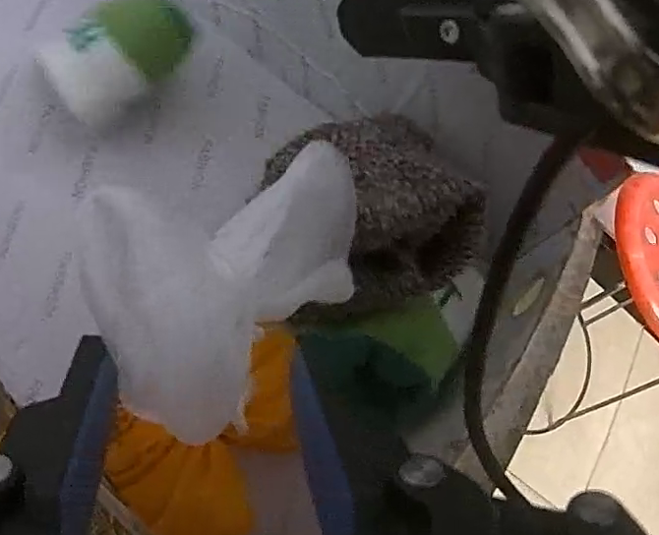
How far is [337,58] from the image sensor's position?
22.3 cm

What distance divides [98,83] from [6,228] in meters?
0.061

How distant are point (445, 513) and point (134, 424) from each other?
107mm

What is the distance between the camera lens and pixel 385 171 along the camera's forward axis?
0.547 ft

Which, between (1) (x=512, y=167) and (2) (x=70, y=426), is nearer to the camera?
(2) (x=70, y=426)

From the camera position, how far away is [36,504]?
0.072 m

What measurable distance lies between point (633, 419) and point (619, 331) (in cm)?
20.0

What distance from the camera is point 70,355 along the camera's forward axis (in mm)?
179

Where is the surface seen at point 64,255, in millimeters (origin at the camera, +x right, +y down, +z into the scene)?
(-89, -3, 190)

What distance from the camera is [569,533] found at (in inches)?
2.92

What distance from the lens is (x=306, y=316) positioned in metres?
0.179

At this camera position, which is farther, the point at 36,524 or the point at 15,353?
the point at 15,353

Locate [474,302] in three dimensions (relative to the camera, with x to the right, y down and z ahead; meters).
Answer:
(0.047, 0.012, 0.192)

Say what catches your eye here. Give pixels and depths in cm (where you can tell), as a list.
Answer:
- gray knit sock (396, 189): 16.2 cm
- white tissue (214, 287)

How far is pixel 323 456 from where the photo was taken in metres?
0.097

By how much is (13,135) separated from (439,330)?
0.167 m

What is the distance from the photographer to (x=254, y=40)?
0.802ft

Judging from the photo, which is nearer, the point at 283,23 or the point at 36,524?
the point at 36,524
